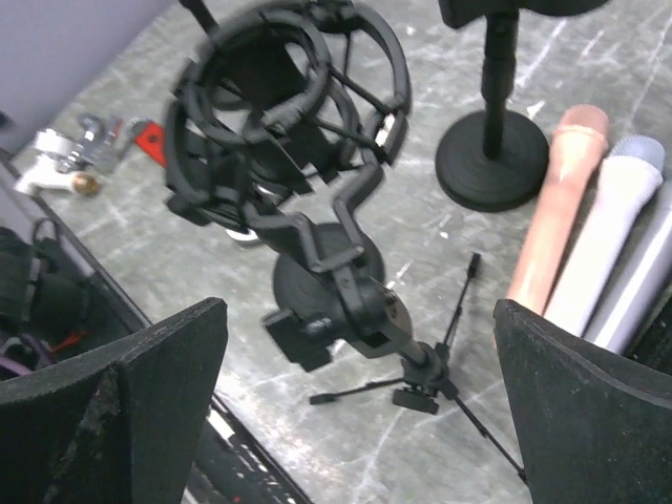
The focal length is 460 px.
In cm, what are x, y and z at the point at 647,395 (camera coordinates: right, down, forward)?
(4.8, 2.2, 6.6)

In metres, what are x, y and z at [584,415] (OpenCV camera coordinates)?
(0.046, 0.030, 0.080)

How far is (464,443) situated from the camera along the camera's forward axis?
36.7cm

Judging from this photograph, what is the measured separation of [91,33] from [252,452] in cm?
58.2

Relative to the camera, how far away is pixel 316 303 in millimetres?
423

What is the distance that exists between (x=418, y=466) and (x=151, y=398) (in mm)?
323

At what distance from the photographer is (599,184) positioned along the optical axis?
37.5 cm

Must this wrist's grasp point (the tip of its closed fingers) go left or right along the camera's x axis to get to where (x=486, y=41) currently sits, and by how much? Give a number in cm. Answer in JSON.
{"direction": "right", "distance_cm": 9.2}

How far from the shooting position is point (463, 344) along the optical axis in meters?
0.392

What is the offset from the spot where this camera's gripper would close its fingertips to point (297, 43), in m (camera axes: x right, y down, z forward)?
(-0.021, -0.093, 0.016)

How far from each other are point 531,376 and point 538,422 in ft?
0.035

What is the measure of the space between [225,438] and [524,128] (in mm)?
406

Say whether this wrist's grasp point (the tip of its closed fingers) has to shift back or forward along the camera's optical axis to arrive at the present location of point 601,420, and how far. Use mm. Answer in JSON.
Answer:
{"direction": "back", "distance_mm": 76}

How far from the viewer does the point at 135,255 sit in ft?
1.715

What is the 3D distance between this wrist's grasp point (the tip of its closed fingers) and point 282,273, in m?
0.300

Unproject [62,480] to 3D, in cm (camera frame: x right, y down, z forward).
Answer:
(-4.4, 3.7, 7.7)

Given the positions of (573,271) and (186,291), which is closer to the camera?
(573,271)

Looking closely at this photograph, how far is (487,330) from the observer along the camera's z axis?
15.36 inches

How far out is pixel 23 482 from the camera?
0.069 metres

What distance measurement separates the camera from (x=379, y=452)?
384mm

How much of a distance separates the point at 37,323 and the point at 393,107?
43.7 cm

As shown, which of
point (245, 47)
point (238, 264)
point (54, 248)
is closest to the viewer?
point (245, 47)

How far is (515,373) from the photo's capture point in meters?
0.121

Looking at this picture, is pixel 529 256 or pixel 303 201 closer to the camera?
pixel 529 256

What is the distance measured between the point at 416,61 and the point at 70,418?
0.510 meters

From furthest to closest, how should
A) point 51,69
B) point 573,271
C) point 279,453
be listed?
1. point 51,69
2. point 279,453
3. point 573,271

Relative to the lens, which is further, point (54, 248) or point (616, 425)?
point (54, 248)
